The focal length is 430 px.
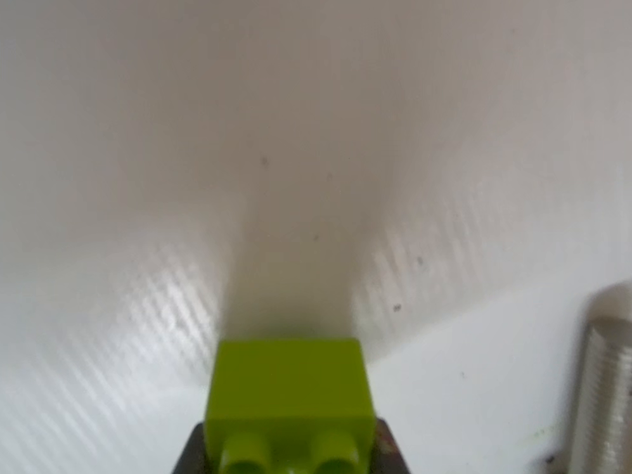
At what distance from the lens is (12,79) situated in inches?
2.97

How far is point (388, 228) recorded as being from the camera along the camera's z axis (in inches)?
3.92

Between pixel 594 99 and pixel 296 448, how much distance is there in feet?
0.294

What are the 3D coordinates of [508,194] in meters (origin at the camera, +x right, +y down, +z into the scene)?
(0.043, -0.009, 0.099)

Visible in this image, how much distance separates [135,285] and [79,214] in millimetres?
20

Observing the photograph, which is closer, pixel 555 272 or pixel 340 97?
pixel 340 97

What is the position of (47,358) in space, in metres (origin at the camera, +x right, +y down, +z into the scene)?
(-0.066, 0.027, 0.101)

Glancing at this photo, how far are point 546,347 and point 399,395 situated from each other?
1.60 inches

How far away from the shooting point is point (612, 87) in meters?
0.091

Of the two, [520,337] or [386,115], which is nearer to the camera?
[386,115]

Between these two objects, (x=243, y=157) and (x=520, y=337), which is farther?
(x=520, y=337)

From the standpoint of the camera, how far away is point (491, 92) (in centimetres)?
8.9

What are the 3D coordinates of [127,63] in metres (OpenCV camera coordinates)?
(-0.036, -0.031, 0.077)

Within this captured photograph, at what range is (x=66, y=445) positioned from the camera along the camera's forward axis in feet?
0.371

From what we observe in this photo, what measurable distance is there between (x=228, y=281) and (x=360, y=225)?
33mm

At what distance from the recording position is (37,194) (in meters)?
0.085

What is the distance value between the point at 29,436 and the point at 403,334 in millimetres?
101

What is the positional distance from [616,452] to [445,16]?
11.0cm

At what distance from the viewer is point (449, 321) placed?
11.3 centimetres

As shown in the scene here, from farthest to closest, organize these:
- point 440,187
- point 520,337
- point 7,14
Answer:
point 520,337 > point 440,187 > point 7,14

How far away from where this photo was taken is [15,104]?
0.253 feet

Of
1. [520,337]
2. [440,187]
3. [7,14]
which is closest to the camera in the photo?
[7,14]

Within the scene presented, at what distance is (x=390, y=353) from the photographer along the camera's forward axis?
0.115 m
